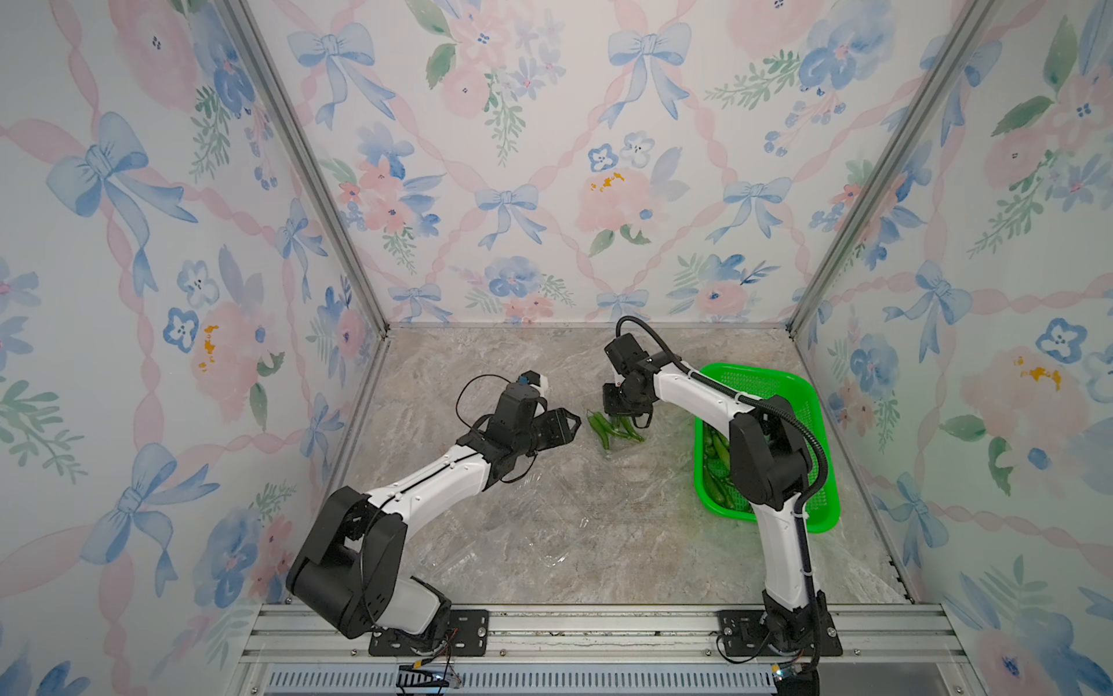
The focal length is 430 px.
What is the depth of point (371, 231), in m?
1.031
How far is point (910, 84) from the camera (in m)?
0.801
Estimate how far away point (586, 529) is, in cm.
87.7
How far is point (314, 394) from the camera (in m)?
0.950
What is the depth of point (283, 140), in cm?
83.4
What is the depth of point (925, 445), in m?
0.822
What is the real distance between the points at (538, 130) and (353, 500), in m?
0.764
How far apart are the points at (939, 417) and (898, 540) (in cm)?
28.2
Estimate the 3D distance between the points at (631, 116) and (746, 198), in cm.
33.1
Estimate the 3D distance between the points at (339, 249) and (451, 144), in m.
0.376
